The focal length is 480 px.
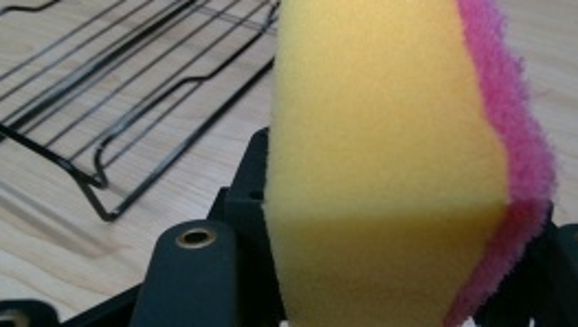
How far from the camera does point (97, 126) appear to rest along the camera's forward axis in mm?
303

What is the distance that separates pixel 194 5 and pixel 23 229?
0.214m

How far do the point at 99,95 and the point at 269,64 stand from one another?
112mm

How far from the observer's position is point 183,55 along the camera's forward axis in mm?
342

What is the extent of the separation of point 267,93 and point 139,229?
0.115 metres

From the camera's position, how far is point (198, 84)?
1.046 ft

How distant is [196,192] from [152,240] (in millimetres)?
34

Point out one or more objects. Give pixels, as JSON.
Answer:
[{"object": "yellow sponge", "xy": [381, 137]}]

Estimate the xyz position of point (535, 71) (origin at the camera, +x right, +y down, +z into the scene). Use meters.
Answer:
(0.161, -0.060, 0.297)

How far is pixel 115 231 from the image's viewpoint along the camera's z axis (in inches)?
9.77

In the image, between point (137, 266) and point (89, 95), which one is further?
point (89, 95)

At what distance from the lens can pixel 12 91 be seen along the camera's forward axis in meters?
0.332

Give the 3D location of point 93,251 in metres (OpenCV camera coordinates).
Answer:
(-0.095, 0.043, 0.242)

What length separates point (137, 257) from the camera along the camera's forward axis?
0.237m

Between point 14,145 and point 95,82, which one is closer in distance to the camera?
point 14,145

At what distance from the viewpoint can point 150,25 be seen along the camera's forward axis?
36.9 centimetres

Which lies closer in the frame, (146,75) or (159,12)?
(146,75)

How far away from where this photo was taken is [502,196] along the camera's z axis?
0.040 metres
